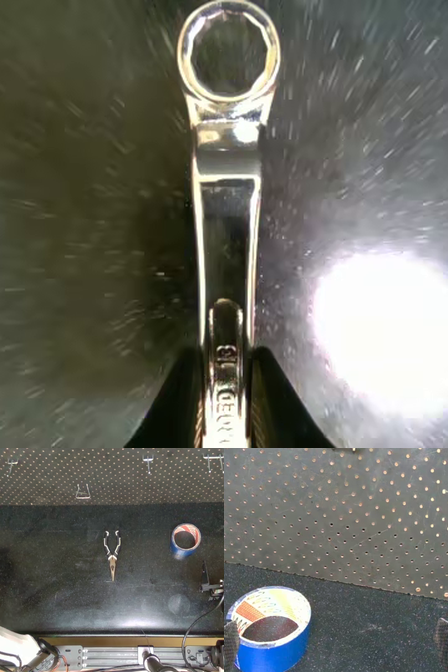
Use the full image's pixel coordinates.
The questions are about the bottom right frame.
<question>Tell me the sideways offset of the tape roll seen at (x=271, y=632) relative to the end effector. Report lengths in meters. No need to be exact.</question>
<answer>0.09 meters to the left, more or less.</answer>
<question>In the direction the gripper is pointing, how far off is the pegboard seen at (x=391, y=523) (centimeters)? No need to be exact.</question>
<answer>Estimated 24 centimeters.</answer>
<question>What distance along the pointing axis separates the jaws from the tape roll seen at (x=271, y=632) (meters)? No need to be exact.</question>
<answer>Estimated 0.12 meters.</answer>
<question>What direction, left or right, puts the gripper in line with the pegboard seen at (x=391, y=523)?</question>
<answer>Right!</answer>
